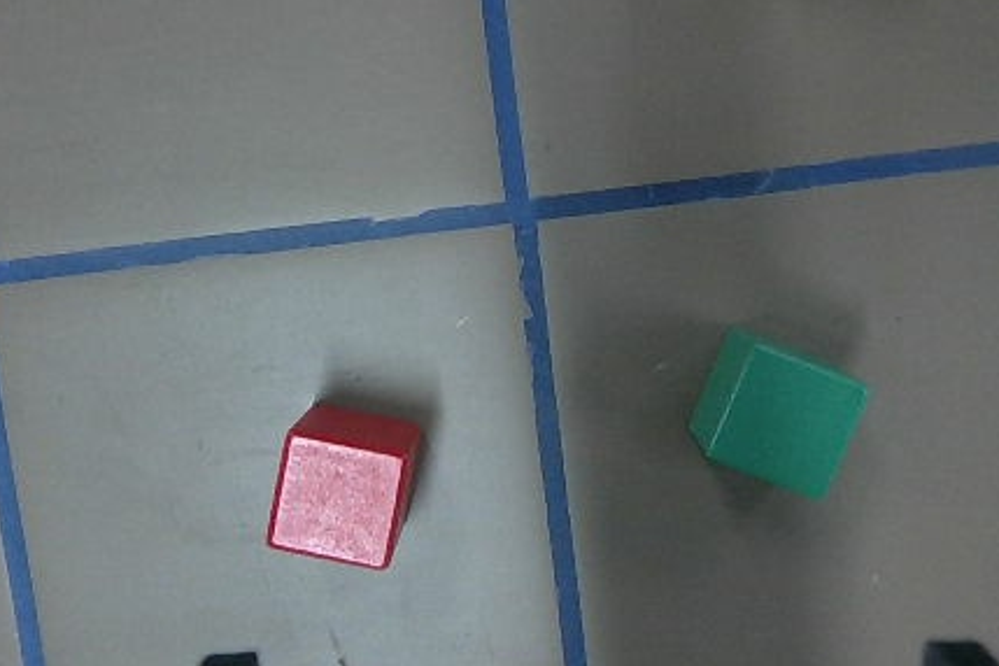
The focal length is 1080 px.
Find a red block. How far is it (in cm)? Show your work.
Pixel: (341, 501)
Endpoints: (329, 557), (358, 413)
Size in the image = sqrt((358 - 329)^2 + (557 - 413)^2) = 147 px
Physical size ≈ 5.9 cm
Depth = focal length * physical size / size in the image = 1080 * 5.9 / 147 = 43.3 cm
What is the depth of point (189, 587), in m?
0.466
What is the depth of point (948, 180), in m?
0.438
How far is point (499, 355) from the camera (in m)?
0.451
